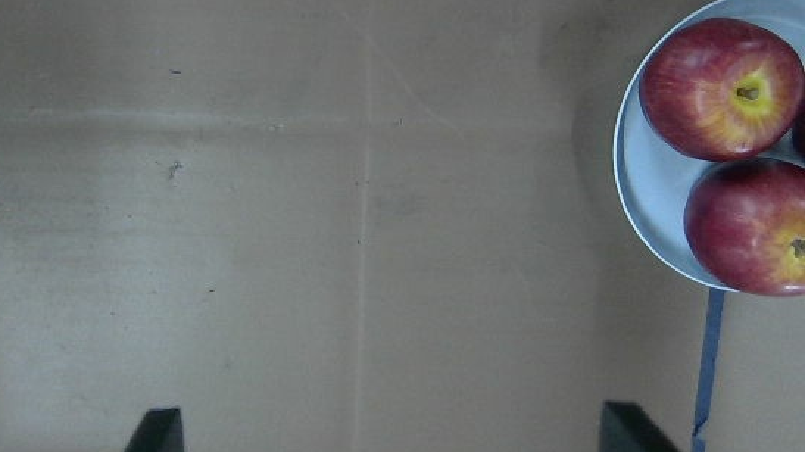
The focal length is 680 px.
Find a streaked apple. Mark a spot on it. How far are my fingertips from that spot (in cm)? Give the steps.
Where the fingertips would meet: at (387, 423), depth ≈ 16.0 cm
Streaked apple: at (721, 87), depth ≈ 35.5 cm
Ahead = object depth - fingertip depth = 35.5 - 16.0 = 19.5 cm
Right of the fingertips ≈ 18.9 cm
Down from the fingertips ≈ -10.5 cm
Distance = √(ahead² + right² + down²) = √(19.5² + 18.9² + (-10.5)²) = 29.1 cm
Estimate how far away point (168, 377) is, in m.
0.454
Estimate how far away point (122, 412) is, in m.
0.458
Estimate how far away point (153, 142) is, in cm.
43.0
